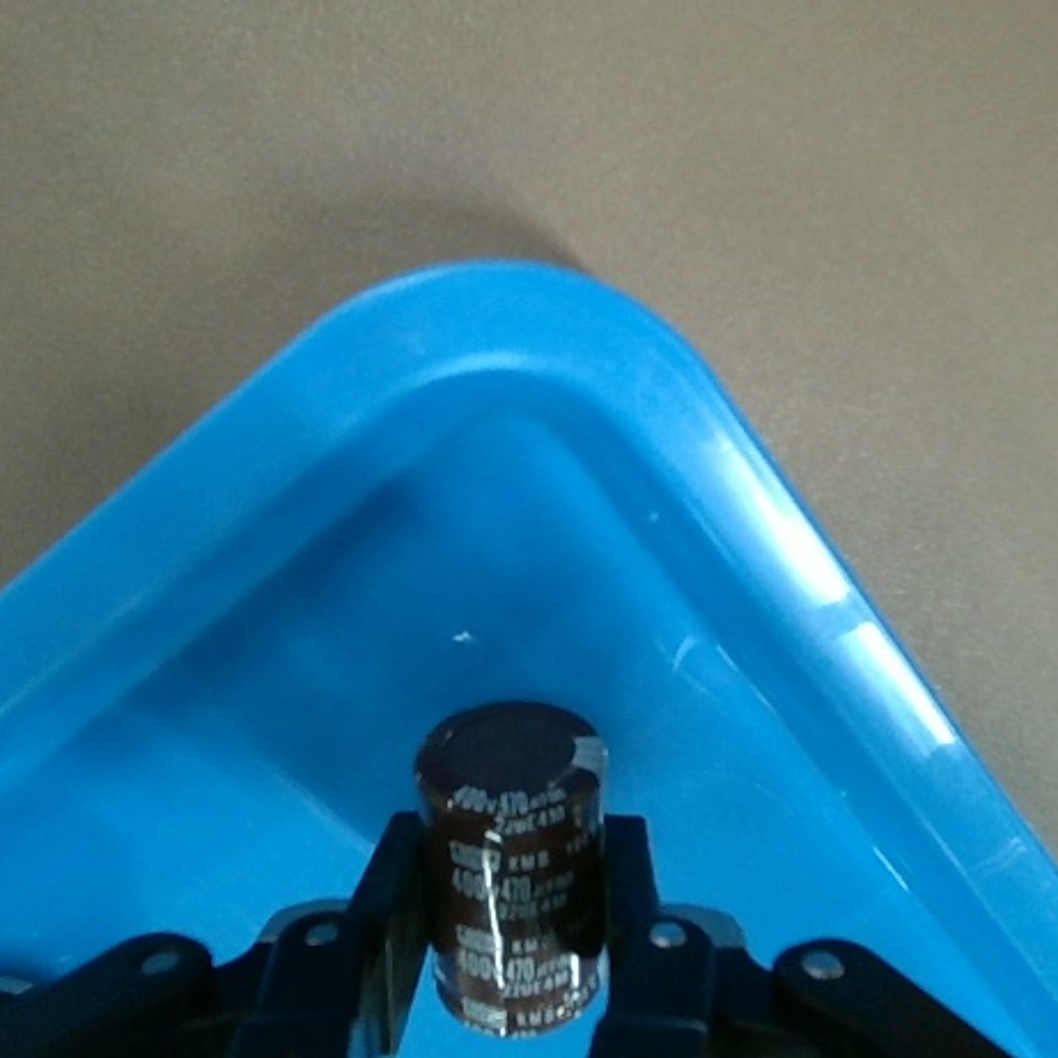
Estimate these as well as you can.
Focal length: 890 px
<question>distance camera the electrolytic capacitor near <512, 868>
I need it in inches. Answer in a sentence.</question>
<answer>The camera sees the electrolytic capacitor near <512, 868> at a depth of 5.2 inches.</answer>
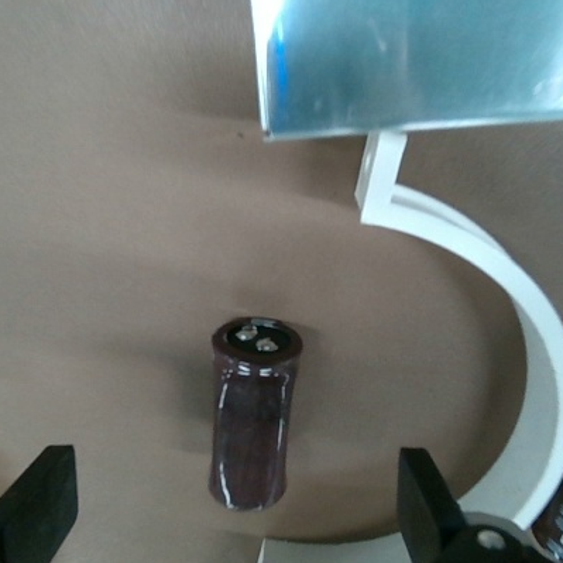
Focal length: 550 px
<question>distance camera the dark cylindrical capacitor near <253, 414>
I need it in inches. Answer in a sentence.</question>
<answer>The camera sees the dark cylindrical capacitor near <253, 414> at a depth of 6.9 inches.</answer>
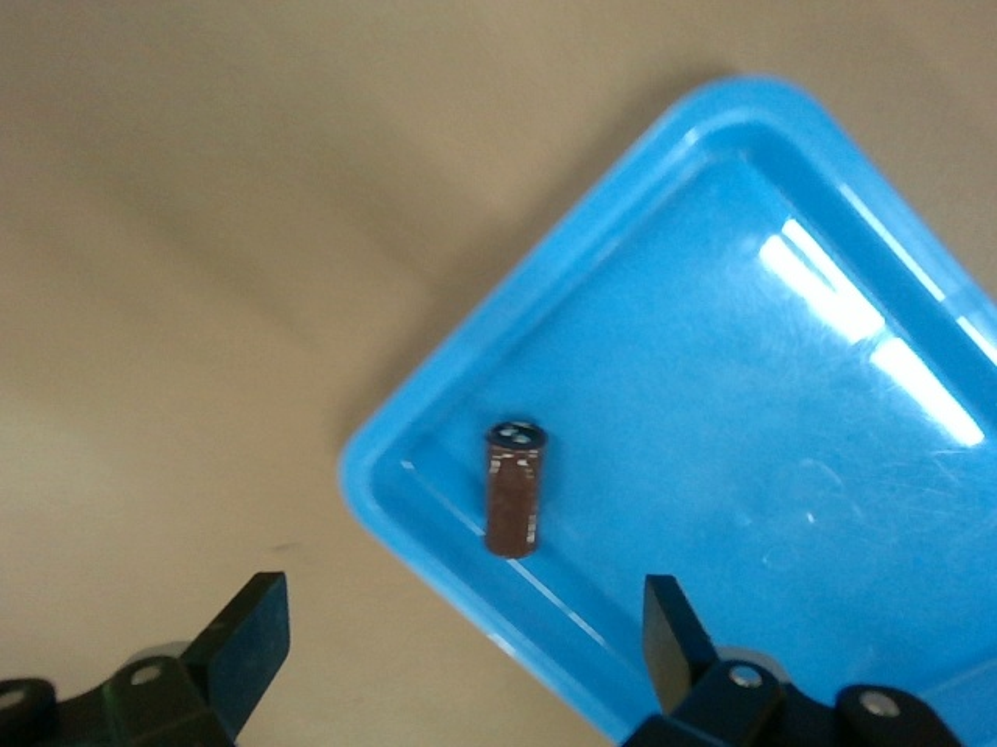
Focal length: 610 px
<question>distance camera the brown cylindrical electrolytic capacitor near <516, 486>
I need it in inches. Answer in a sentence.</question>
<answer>The camera sees the brown cylindrical electrolytic capacitor near <516, 486> at a depth of 10.9 inches.</answer>
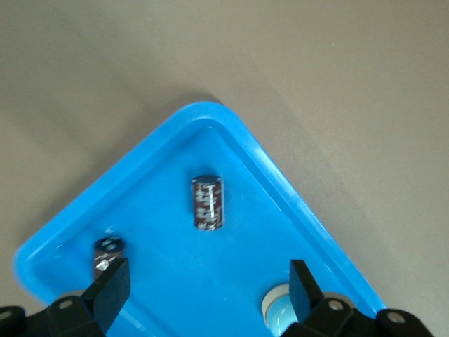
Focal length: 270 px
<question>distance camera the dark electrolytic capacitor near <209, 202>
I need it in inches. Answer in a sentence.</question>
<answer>The camera sees the dark electrolytic capacitor near <209, 202> at a depth of 9.9 inches.</answer>
